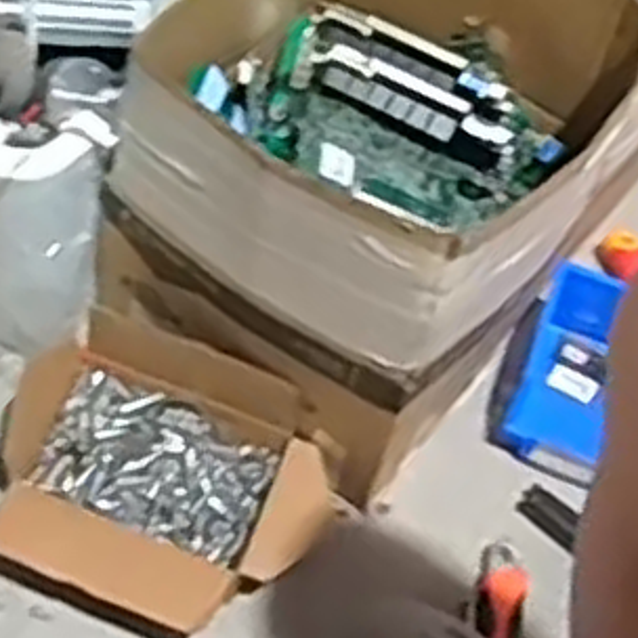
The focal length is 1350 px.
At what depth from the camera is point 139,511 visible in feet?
2.941

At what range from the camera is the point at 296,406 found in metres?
0.911

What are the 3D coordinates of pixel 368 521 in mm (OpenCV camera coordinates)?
(33, 137, 949)

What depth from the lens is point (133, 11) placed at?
896mm

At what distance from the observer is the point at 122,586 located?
0.845 metres

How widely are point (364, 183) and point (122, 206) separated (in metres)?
0.169

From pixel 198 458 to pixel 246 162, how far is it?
245 mm

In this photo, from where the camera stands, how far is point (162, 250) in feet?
2.909

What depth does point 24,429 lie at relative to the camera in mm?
918

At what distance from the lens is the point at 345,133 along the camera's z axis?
88.2cm

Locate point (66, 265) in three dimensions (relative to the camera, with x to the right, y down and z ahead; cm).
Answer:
(-17.3, -3.6, 91.5)

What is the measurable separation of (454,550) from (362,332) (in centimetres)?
21.5

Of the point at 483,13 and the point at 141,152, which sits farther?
the point at 483,13

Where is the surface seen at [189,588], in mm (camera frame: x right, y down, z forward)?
(-81, 168, 859)

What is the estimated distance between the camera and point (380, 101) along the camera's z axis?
2.915 ft

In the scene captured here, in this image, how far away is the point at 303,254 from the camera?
79.9cm

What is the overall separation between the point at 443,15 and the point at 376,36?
12.6 centimetres

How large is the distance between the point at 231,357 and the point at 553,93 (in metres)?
0.298

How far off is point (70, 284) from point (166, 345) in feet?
0.292
